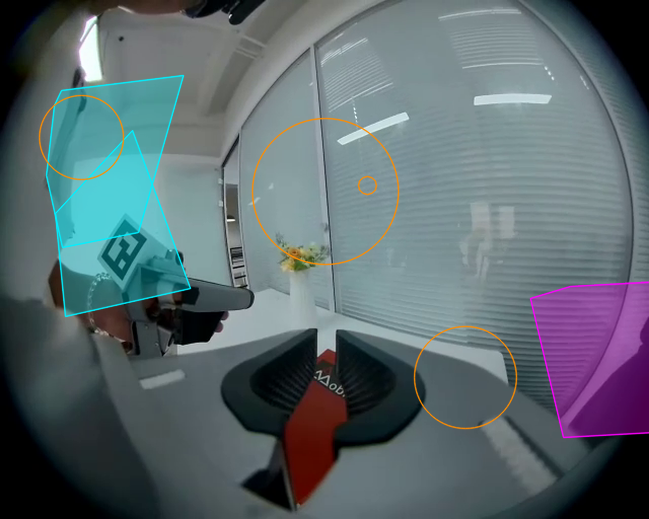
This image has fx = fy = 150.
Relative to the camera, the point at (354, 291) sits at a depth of 59 cm.
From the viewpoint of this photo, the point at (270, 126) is 86 cm away.
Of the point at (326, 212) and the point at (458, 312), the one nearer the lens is the point at (458, 312).
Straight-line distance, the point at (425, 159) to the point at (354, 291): 51 cm.
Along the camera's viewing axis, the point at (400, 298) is 47 cm out.
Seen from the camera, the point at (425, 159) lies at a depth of 35 cm.
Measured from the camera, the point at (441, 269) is 38 cm away.
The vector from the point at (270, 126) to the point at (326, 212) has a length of 87 cm.
